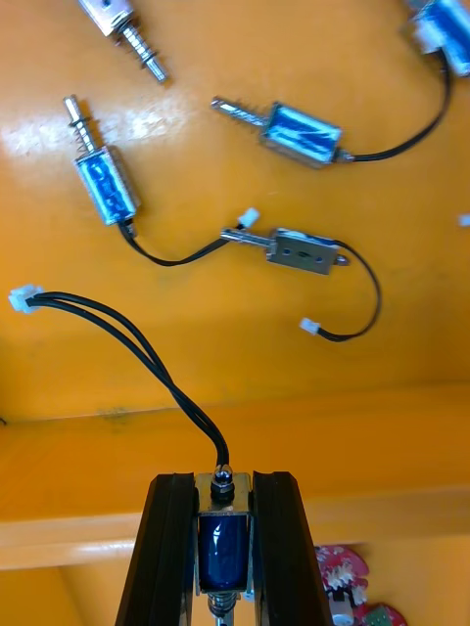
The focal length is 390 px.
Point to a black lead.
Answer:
[164, 376]

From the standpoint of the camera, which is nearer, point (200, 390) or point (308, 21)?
point (308, 21)

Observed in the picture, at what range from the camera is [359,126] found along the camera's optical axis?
0.165 metres

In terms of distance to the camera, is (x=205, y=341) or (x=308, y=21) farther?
(x=205, y=341)

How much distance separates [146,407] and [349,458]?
113 mm

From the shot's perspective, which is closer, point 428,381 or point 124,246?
point 124,246

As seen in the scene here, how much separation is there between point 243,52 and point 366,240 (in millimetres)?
98

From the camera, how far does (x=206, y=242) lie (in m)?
0.186

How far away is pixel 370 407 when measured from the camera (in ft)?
0.675

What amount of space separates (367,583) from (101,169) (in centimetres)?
30.7

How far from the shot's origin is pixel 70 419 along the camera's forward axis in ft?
0.741

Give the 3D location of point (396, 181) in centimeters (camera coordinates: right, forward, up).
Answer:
(7.7, 17.4, 5.6)

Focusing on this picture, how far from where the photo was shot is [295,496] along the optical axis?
0.308 feet

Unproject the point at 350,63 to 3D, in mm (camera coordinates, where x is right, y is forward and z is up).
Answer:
(51, 156, 99)

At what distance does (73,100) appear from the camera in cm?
15.5

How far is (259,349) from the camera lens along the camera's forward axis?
0.682ft

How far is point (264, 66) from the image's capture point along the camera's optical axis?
0.157 m

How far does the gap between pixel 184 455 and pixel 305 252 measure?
0.116 metres
